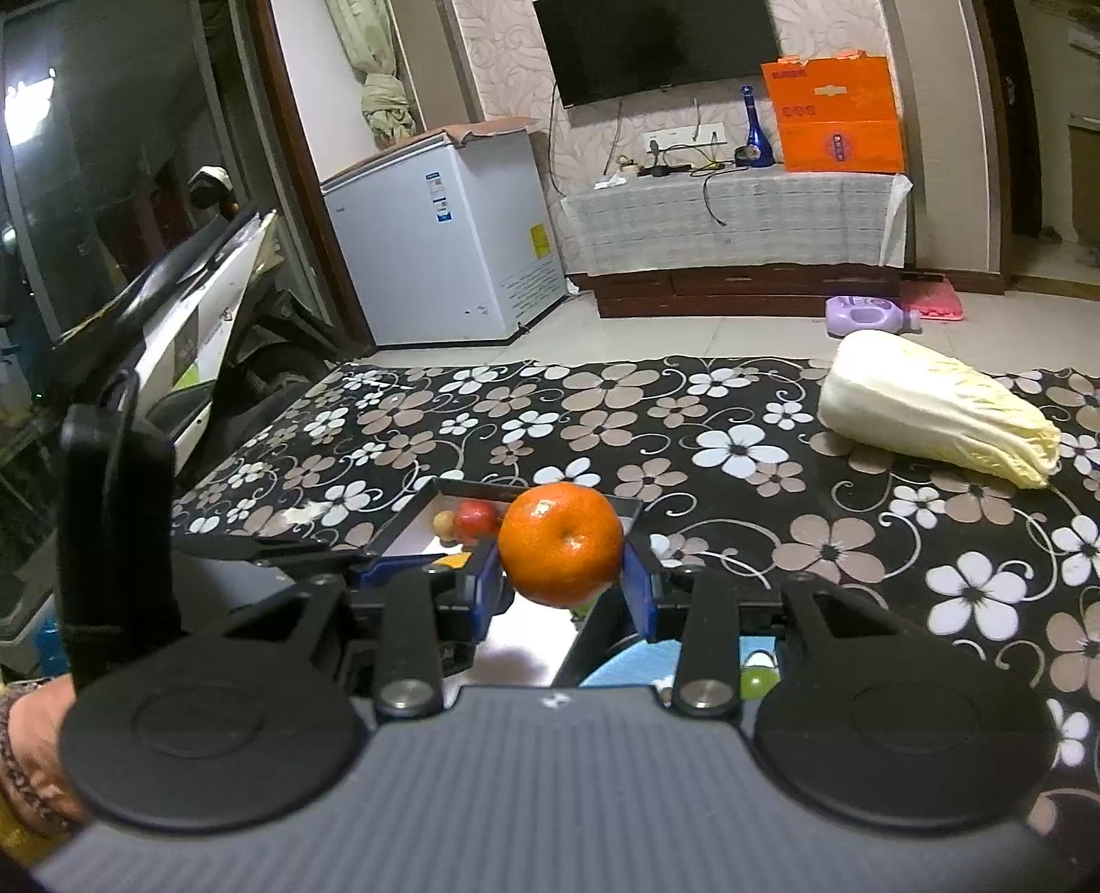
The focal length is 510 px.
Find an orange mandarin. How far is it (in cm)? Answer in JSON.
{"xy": [559, 542], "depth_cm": 12.8}
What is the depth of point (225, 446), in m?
1.060
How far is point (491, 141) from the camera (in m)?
1.757
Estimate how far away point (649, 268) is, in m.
1.767
